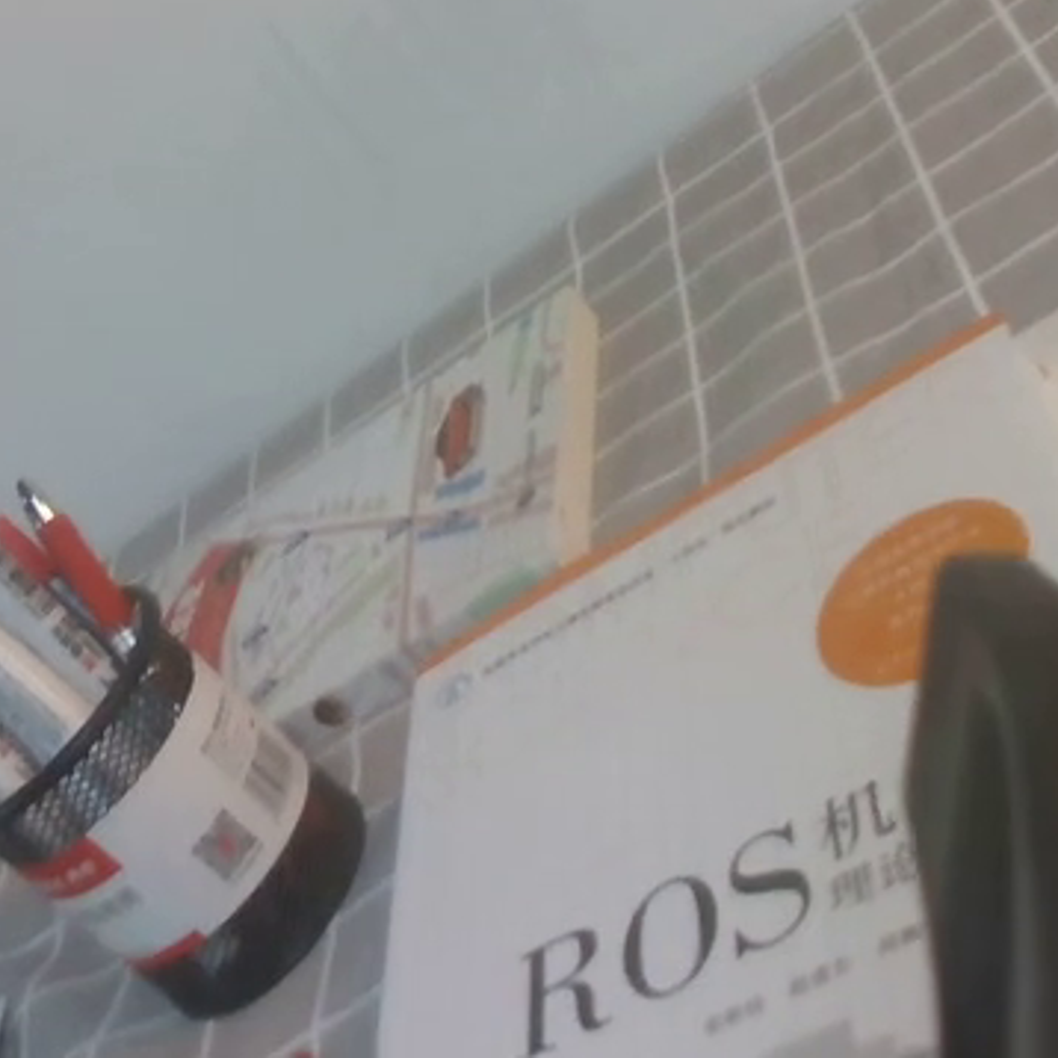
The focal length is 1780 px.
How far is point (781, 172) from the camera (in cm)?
68.6
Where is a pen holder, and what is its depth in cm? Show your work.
Position in the image: (161, 823)
Edge pixels: (71, 738), (298, 959)
Apparent size = √((298 - 71)² + (959 - 738)²) = 317 px
Actual size ≈ 9.6 cm
Distance = focal length × actual size / apparent size = 1780 × 9.6 / 317 = 53.9 cm
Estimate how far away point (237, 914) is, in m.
0.523
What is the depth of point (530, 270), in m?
0.795
